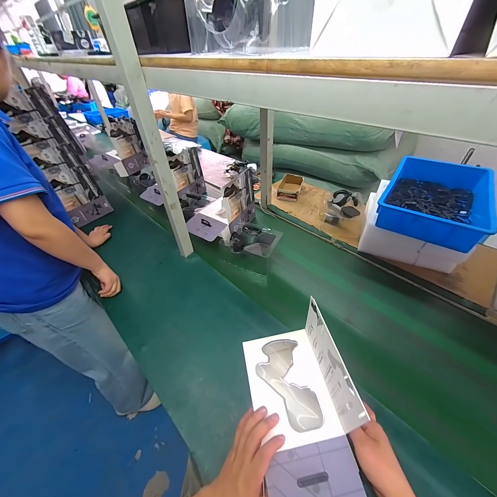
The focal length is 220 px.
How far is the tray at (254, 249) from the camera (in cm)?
82.9
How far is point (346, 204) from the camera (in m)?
0.88
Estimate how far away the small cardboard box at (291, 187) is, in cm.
114.5
